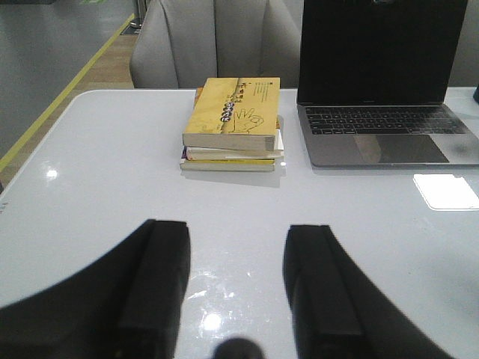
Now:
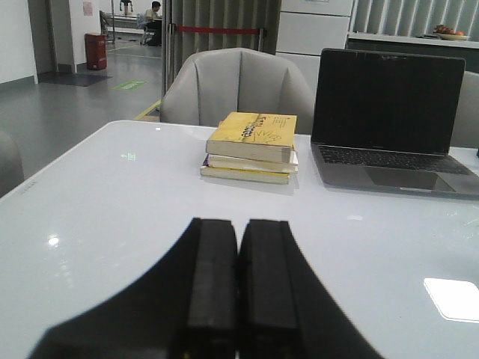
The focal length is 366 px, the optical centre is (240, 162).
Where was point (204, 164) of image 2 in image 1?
[183, 156]
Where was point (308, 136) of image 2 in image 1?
[294, 91]
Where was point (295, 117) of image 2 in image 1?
[278, 79]
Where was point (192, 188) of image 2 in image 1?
[173, 189]
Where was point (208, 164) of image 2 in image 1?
[187, 157]
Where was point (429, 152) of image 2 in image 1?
[424, 102]
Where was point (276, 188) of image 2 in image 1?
[262, 178]
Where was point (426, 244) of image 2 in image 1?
[416, 242]
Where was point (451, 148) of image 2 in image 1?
[447, 92]
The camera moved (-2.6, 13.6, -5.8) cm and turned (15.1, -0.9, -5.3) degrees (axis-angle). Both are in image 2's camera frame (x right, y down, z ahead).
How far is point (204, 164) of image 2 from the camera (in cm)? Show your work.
Match in image 1: (183, 156)
Lens distortion: small
Without the rotation = (183, 156) rotated by (-15.1, 0.9, 5.3) degrees = (184, 249)
Parallax in y = 249 - 164 = 85 px
Pixels from centre = 249 - 162 = 87 px
Depth = (focal length × move down - pixels from centre × move ahead) / parallax = (366 × 13.6 - 87 × (-5.8)) / 85 = (4977.6 - (-504.6)) / 85 = 5482.2 / 85 = 64.5 cm
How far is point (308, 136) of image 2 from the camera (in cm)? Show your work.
Match in image 1: (294, 91)
Lens distortion: small
Without the rotation = (294, 91) rotated by (-15.1, 0.9, 5.3) degrees = (301, 194)
Parallax in y = 194 - 136 = 58 px
Pixels from centre = 194 - 162 = 32 px
Depth = (focal length × move down - pixels from centre × move ahead) / parallax = (366 × 13.6 - 32 × (-5.8)) / 58 = (4977.6 - (-185.6)) / 58 = 5163.2 / 58 = 89.0 cm
